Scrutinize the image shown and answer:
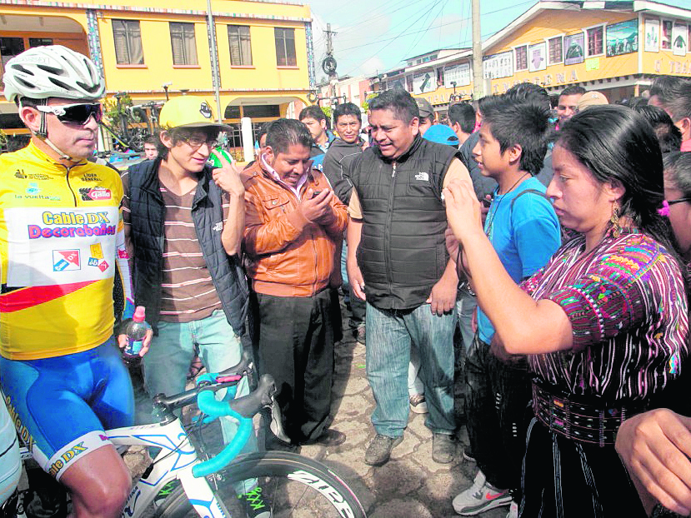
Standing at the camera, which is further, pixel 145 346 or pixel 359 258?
pixel 359 258

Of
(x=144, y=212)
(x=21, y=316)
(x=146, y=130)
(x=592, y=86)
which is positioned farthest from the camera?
(x=592, y=86)

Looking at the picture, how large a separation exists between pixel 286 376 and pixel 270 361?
0.14 m

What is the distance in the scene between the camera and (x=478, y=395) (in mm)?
2722

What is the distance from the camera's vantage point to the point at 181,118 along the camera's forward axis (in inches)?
105

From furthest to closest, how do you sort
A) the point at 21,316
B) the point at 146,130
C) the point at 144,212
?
the point at 146,130 > the point at 144,212 > the point at 21,316

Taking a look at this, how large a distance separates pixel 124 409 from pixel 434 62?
33605mm

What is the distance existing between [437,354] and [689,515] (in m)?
2.31

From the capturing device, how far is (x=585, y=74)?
977 inches

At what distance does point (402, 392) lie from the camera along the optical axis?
3.23 meters

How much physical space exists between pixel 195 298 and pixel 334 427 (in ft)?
5.26

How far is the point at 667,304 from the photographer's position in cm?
132

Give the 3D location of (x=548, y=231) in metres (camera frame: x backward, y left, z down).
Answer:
(-2.25, -0.96, -0.13)

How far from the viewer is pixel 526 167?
8.47 ft

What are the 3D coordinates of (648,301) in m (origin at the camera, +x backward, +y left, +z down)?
(-1.29, -0.83, 0.12)

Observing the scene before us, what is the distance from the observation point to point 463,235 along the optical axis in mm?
1419

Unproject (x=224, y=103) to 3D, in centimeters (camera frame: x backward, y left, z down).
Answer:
(-2914, 706, -913)

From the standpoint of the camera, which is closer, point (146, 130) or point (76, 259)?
point (76, 259)

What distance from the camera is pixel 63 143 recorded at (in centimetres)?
216

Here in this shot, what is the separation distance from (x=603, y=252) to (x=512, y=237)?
0.98 meters

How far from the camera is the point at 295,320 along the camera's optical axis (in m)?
3.23

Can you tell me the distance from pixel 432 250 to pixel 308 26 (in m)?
31.4

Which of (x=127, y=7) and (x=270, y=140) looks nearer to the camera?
(x=270, y=140)
